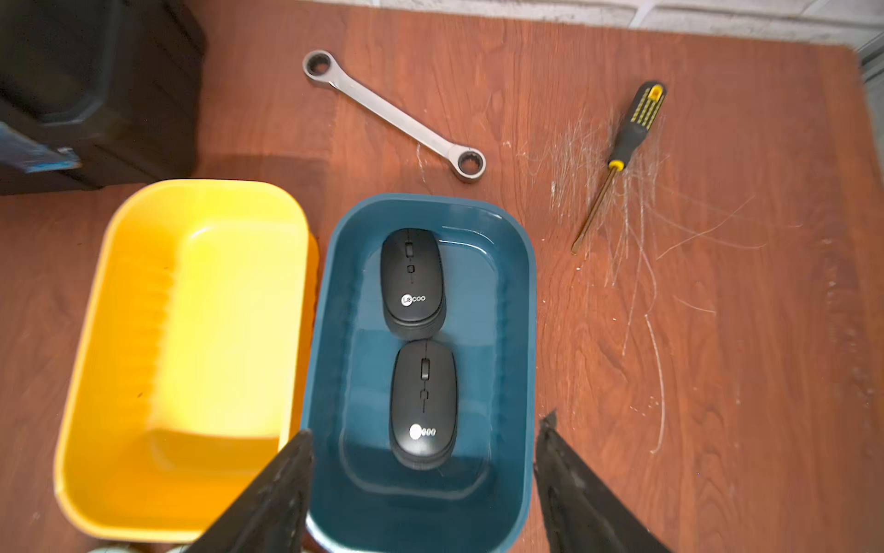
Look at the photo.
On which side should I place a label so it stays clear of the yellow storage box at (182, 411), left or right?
Right.
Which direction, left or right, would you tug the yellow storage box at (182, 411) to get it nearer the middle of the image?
Right.
